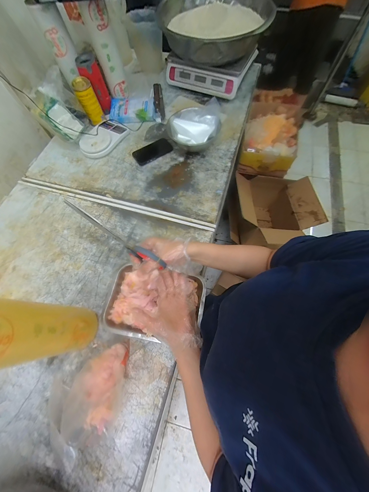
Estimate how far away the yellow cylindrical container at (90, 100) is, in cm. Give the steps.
Endpoints: (77, 76), (98, 124)
True span ~ 21.0 cm
Apparent span = sqrt((98 - 77)**2 + (124 - 76)**2) = 52 px
Focal length ~ 190 px
Distance from the camera = focal length * true span / apparent span = 190 * 21.0 / 52 = 76.7 cm
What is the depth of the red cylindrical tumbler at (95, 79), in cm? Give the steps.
Endpoints: (79, 53), (109, 113)
True span ~ 26.7 cm
Apparent span = sqrt((109 - 79)**2 + (113 - 53)**2) = 67 px
Distance from the camera = focal length * true span / apparent span = 190 * 26.7 / 67 = 75.7 cm
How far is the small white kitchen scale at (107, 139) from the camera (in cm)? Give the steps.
Endpoints: (86, 156), (118, 124)
True span ~ 18.5 cm
Apparent span = sqrt((118 - 86)**2 + (156 - 124)**2) = 45 px
Distance from the camera = focal length * true span / apparent span = 190 * 18.5 / 45 = 78.1 cm
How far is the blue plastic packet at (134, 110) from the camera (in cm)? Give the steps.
Endpoints: (109, 116), (159, 114)
True span ~ 21.3 cm
Apparent span = sqrt((159 - 109)**2 + (116 - 114)**2) = 50 px
Distance from the camera = focal length * true span / apparent span = 190 * 21.3 / 50 = 80.9 cm
